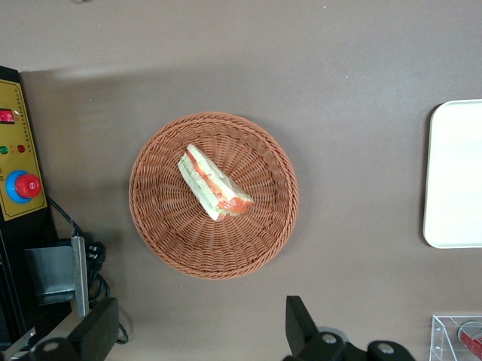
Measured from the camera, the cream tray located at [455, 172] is 516 mm away.
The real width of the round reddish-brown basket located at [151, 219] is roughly 293 mm.
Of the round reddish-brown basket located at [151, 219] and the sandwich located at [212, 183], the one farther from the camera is the round reddish-brown basket.
